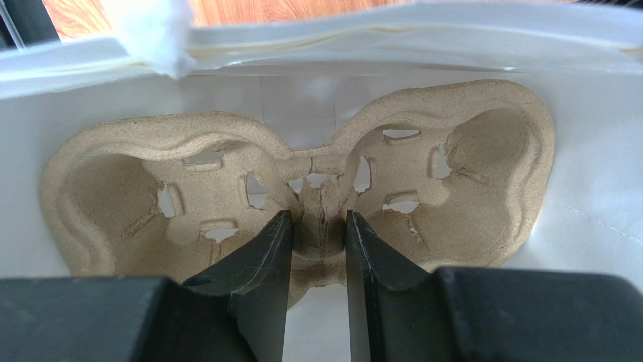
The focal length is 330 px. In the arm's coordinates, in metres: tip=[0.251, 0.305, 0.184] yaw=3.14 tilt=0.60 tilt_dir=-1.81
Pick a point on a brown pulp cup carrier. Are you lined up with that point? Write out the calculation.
Brown pulp cup carrier: pixel (453, 173)
Spot straight below the gripper: (316, 217)
Gap right in the image ≈ 0.078 m
Gap up in the image ≈ 0.010 m
Image right, in the arm's axes = (cos(yaw), sin(yaw)) = (cos(3.14), sin(3.14)) = (-1.000, 0.002)
Image up, in the arm's axes = (-sin(yaw), cos(yaw)) = (-0.002, -1.000)
Move = gap right * image right + gap up * image up = 0.078 * (-1.000, 0.002) + 0.010 * (-0.002, -1.000) = (-0.078, -0.010) m
Goal = tip + move = (0.251, 0.305) + (-0.078, -0.010) = (0.173, 0.295) m
Length of the move = sqrt((-0.078)^2 + (-0.010)^2) = 0.079 m
Lined up (within 0.02 m)? 0.079 >= 0.02, so no
